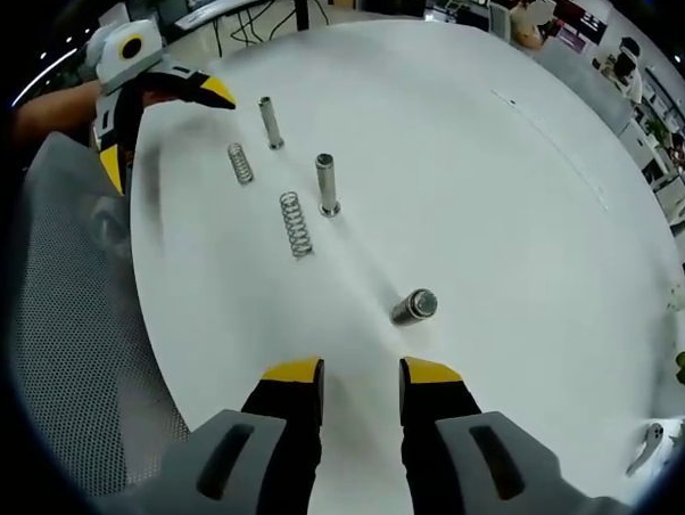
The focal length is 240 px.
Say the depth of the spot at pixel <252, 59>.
33 centimetres
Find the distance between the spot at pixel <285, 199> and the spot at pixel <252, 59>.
39 centimetres
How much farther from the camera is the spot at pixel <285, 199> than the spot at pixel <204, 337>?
4 centimetres
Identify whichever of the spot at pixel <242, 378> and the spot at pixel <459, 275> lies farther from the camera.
the spot at pixel <459, 275>
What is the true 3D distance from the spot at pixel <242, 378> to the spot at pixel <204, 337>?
4 centimetres
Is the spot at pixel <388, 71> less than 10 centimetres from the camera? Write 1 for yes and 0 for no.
0
